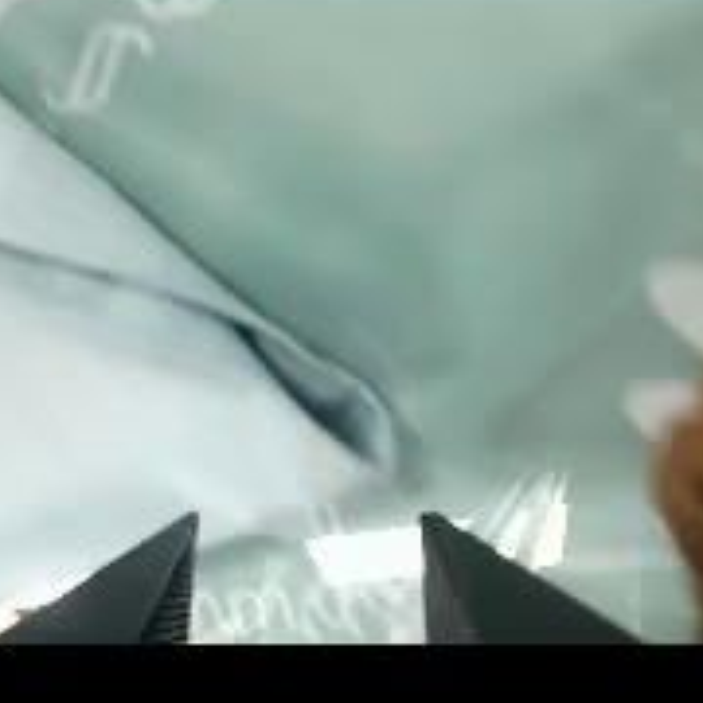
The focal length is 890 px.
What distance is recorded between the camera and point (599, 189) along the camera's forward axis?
0.449 feet

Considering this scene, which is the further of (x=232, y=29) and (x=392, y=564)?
(x=392, y=564)

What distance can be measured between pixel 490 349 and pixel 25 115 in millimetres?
116

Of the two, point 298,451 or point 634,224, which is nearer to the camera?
point 634,224

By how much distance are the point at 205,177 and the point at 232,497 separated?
3.53 inches

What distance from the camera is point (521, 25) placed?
5.14 inches

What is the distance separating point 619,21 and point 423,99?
32 millimetres

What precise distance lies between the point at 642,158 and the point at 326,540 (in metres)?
0.126

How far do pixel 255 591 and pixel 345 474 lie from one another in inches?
2.68

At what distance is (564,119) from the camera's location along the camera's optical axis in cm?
13.4

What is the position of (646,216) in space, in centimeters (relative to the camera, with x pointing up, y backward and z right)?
(2.0, -13.5, 4.3)

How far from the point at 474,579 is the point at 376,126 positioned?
0.080m

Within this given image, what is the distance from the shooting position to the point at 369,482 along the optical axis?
0.200 m

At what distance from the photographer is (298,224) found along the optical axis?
17.1 cm

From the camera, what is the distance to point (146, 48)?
17.0cm

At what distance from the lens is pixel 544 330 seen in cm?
15.4

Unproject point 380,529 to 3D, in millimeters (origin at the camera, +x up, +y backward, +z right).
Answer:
(-41, -207, 7)

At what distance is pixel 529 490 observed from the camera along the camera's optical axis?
17.5cm

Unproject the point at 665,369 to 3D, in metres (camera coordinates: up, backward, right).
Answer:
(-0.003, -0.146, 0.050)

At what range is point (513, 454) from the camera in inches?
6.80

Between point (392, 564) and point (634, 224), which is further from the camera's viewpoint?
point (392, 564)
